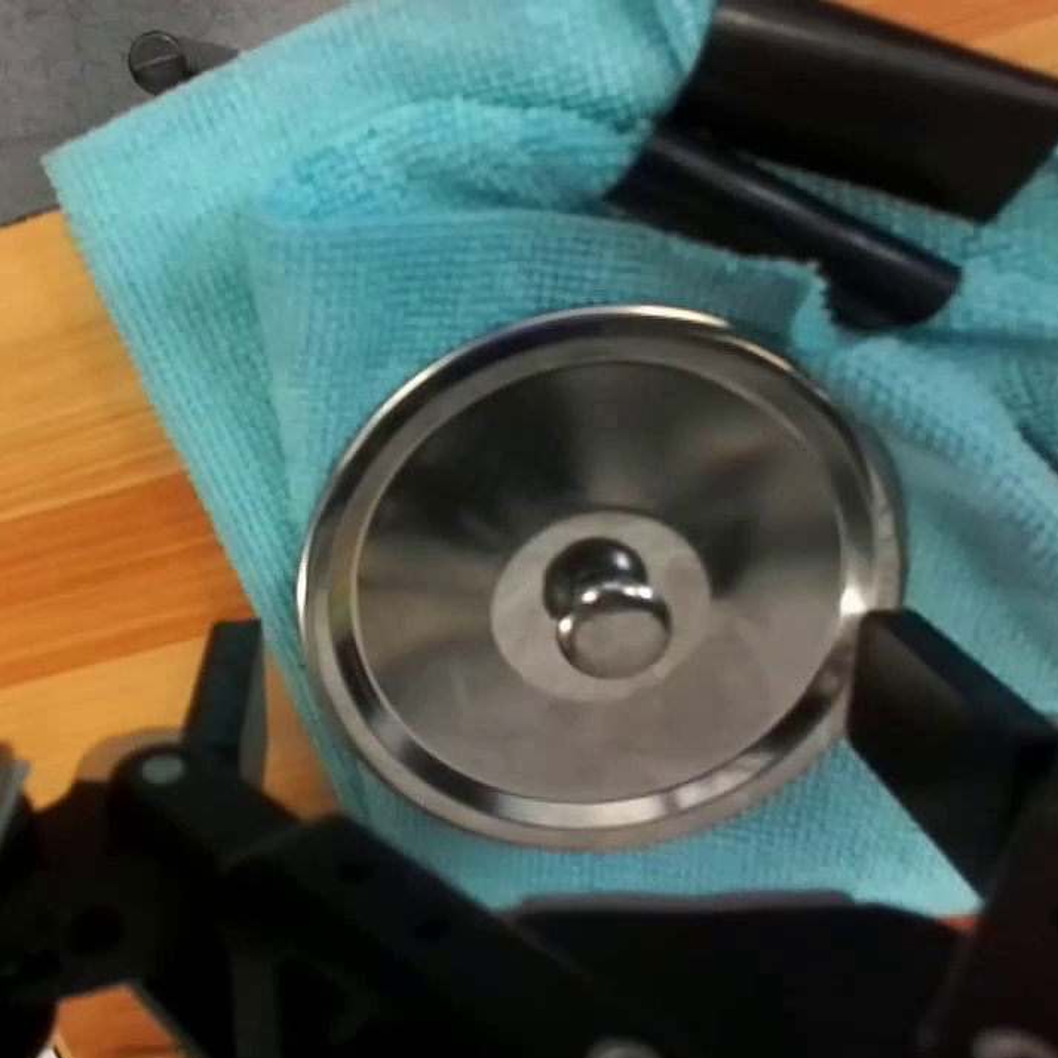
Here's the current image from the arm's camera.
**To grasp the silver lid, what opening width is needed, in centimetres? Roughly is fine.**
8cm

**I want to know how far the blue towel is from the camera. Measure in centimetres. Roughly is fine.**
16cm

